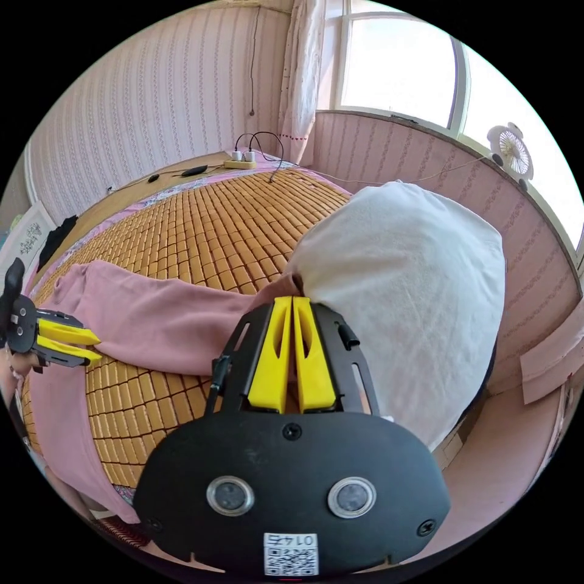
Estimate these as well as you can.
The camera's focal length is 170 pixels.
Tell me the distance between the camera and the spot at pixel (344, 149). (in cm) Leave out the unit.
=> 116
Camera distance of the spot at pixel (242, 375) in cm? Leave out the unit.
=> 7
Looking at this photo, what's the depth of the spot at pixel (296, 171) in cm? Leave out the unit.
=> 81
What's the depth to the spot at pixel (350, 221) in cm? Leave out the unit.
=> 18
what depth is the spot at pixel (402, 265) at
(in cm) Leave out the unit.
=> 14
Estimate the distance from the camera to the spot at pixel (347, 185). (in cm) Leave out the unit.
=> 136
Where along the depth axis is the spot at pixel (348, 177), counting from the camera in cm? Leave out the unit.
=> 131
